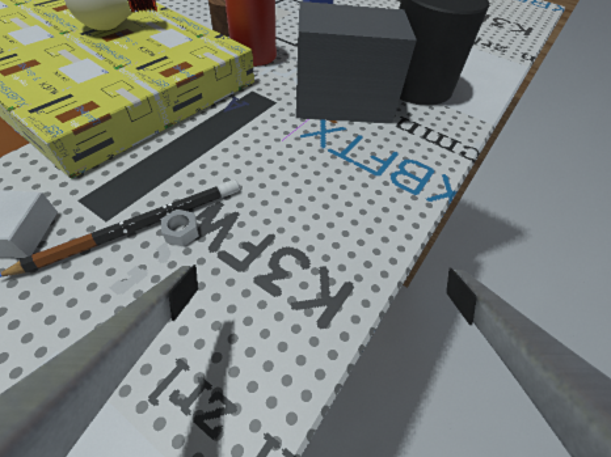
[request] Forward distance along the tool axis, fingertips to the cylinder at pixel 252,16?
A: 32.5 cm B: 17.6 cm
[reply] B: 17.6 cm
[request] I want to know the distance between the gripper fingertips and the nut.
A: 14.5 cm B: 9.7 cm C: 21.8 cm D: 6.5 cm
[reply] B: 9.7 cm
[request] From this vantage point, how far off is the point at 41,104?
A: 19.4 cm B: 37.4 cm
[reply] A: 19.4 cm
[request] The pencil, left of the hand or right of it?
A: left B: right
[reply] A: left
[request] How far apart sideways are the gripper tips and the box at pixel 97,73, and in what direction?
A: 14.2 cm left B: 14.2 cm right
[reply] A: 14.2 cm left
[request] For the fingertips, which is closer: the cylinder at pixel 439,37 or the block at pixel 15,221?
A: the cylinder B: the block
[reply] B: the block
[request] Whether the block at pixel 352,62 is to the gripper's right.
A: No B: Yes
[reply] B: Yes
